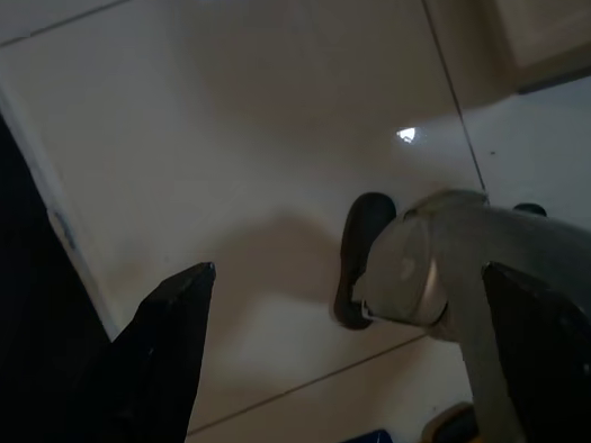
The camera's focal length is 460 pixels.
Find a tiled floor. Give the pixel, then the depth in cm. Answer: (240, 110), 61.2 centimetres
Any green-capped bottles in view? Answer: no
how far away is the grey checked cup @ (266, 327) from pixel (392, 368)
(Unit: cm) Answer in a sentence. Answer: This photo doesn't show any grey checked cup.
